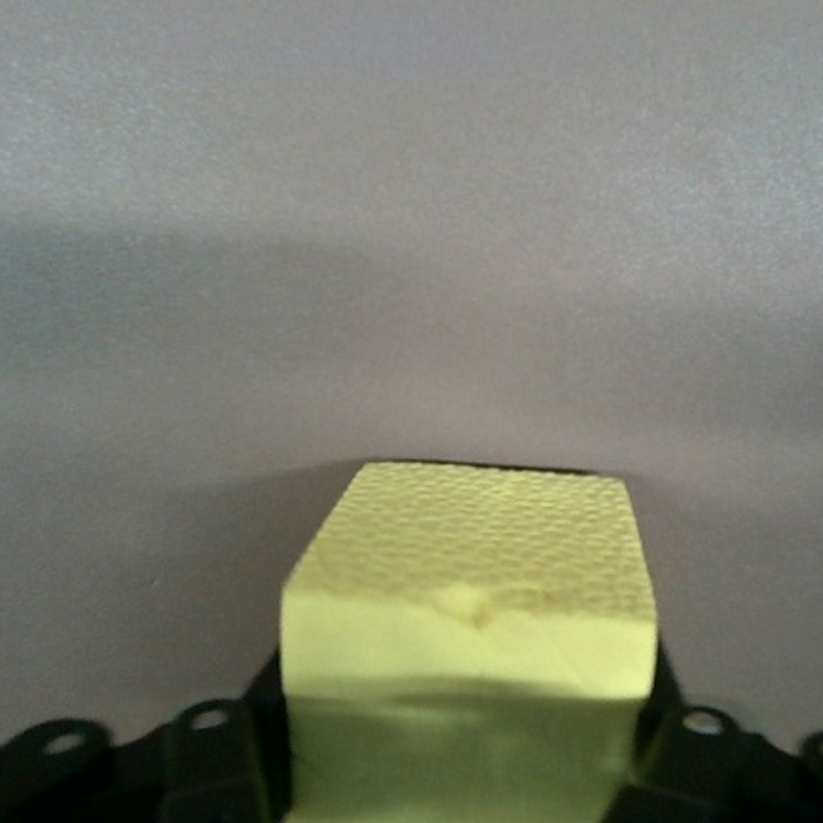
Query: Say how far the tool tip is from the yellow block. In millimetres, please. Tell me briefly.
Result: From the fingertips, the distance to the yellow block comes to 55 mm.
